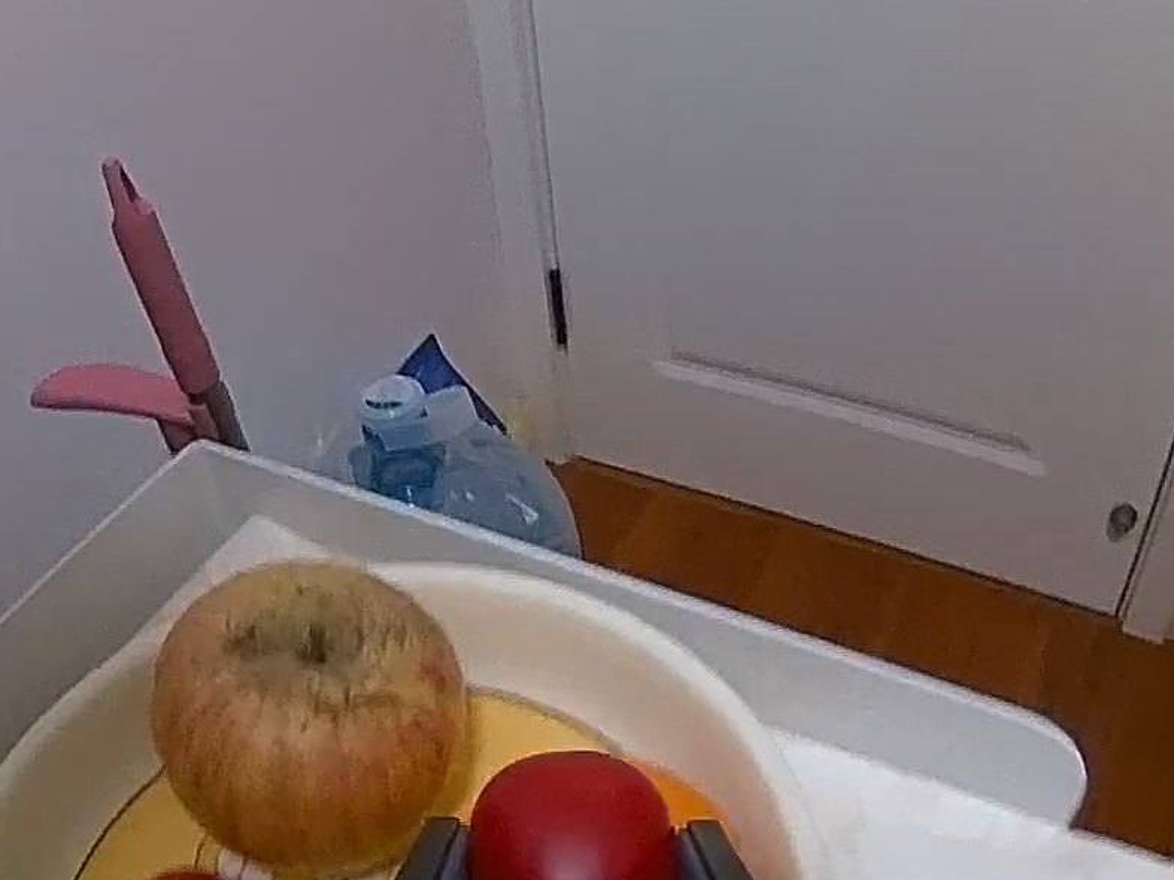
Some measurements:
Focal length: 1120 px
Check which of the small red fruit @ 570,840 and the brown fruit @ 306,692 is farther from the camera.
The brown fruit

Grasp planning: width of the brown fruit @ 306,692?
2.7 inches

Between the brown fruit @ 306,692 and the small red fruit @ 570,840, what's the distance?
4.1 inches

